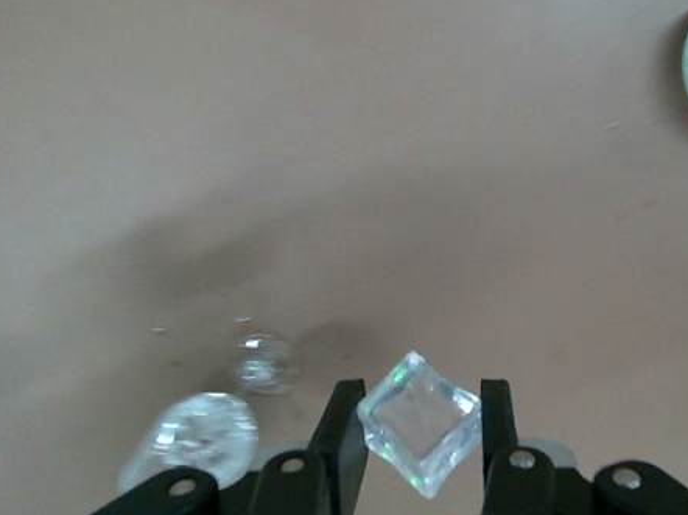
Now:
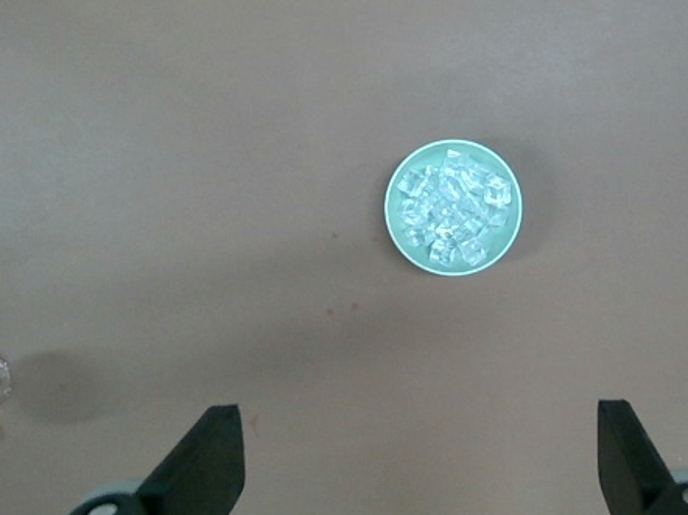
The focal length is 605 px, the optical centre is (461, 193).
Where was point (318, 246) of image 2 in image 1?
[596, 144]
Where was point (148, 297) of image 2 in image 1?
[420, 243]
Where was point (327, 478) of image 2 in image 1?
[649, 395]
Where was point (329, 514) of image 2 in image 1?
[656, 432]
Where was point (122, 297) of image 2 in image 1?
[391, 249]
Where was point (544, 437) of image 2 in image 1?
out of view
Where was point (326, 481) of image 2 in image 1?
[647, 398]
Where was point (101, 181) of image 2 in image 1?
[343, 127]
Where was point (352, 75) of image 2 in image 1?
out of view
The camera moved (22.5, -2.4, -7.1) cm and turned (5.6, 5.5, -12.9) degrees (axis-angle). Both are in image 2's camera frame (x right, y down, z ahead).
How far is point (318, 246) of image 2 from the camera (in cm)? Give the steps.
In image 1: (596, 144)
Lens distortion: small
Corrected for the turn = (596, 144) rotated by (-5.6, -5.5, 12.9) degrees = (537, 227)
Parallax in x = 537 - 318 = 219 px
Pixels from centre = 537 - 461 = 76 px
Depth = (focal length × move right - pixels from centre × move ahead) / parallax = (605 × 22.5 - 76 × (-7.1)) / 219 = (13612.5 - (-539.6)) / 219 = 14152.1 / 219 = 64.6 cm
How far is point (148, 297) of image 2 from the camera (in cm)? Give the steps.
In image 1: (420, 243)
Lens distortion: small
Corrected for the turn = (420, 243) rotated by (-5.6, -5.5, 12.9) degrees = (343, 286)
Parallax in x = 343 - 148 = 195 px
Pixels from centre = 343 - 461 = -118 px
Depth = (focal length × move right - pixels from centre × move ahead) / parallax = (605 × 22.5 - (-118) × (-7.1)) / 195 = (13612.5 - 837.8) / 195 = 12774.7 / 195 = 65.5 cm
